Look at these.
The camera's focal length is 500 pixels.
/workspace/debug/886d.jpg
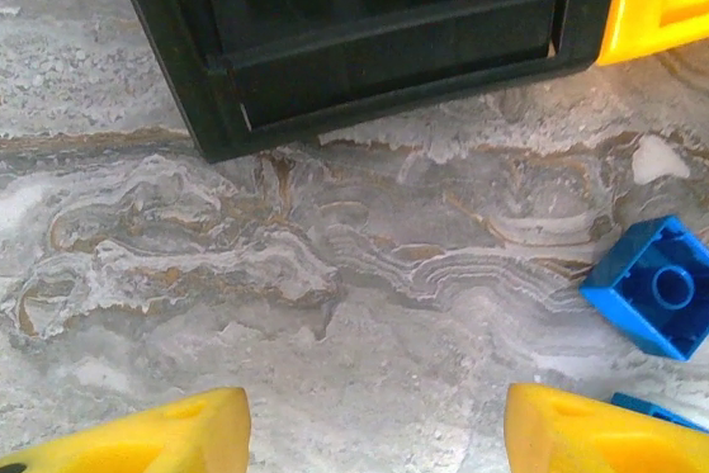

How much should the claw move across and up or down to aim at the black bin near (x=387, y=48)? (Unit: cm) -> Move 0.3 cm to the right and 5.7 cm up.
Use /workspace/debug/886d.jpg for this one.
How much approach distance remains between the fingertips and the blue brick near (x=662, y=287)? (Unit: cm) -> 6.4 cm.
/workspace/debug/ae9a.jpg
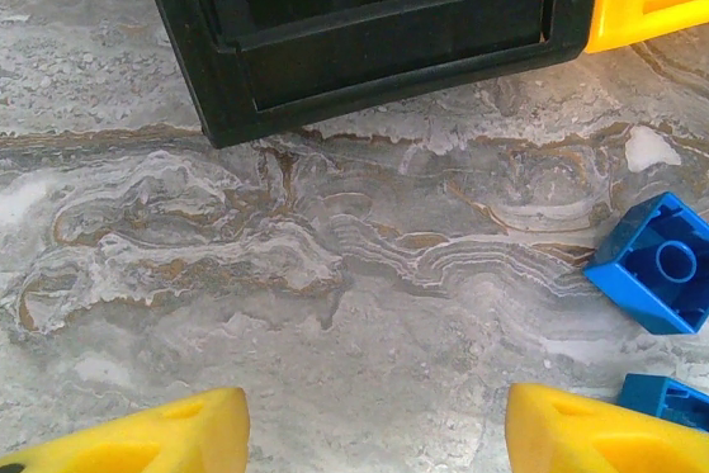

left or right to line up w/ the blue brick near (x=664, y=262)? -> Should be right.
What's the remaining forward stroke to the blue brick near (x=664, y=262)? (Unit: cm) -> Something like 7.0 cm.
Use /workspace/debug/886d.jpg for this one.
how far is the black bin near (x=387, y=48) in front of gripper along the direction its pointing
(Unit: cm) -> Roughly 7.1 cm ahead of the tips.
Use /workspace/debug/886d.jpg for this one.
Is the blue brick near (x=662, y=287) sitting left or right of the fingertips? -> It's right for the blue brick near (x=662, y=287).
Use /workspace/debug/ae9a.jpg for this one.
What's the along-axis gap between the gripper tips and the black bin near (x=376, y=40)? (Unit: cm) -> 7.8 cm.
